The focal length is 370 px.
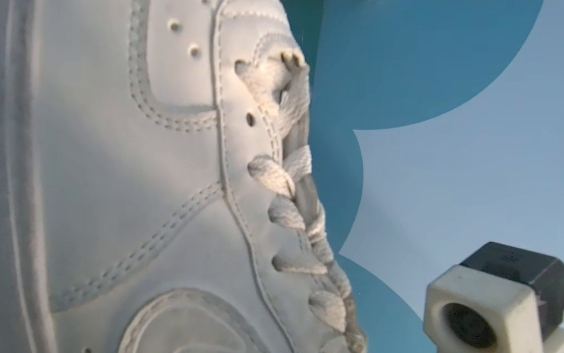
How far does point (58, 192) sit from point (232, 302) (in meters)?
0.047

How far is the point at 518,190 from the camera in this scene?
2.185 feet

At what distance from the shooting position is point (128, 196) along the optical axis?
0.077 metres

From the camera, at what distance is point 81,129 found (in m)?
0.071

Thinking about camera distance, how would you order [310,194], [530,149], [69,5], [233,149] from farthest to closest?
[530,149]
[310,194]
[233,149]
[69,5]

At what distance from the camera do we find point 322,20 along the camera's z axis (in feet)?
2.254

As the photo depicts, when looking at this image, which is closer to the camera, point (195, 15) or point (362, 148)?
point (195, 15)

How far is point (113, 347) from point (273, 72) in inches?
3.10

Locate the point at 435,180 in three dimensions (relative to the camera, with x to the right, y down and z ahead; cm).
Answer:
(24.8, 0.9, 68.1)

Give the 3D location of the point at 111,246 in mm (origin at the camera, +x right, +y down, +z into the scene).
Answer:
(-38, 15, 76)

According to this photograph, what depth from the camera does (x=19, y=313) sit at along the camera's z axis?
0.233ft

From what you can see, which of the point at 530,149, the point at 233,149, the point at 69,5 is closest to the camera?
the point at 69,5

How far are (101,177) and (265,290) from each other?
48 millimetres

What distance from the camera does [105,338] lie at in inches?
2.97

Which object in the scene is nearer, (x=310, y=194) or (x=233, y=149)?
(x=233, y=149)

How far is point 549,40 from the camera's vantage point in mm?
648

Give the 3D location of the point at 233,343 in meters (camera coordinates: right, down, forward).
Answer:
(-0.012, 0.038, 0.087)

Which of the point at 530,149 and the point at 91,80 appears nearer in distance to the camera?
the point at 91,80

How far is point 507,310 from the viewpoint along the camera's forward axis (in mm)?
146

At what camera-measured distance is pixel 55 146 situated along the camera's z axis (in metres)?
0.069

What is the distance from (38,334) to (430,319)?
5.93 inches

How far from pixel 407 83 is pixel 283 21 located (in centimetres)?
60.4
